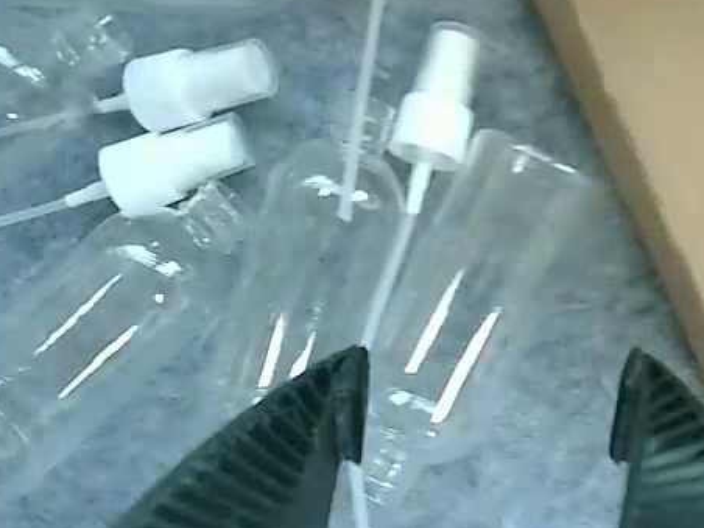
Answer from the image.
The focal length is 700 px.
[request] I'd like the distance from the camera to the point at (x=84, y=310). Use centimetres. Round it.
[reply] 24
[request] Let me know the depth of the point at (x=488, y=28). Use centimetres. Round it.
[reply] 22
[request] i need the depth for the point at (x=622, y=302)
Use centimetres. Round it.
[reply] 22
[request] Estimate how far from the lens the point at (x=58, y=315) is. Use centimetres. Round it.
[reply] 24
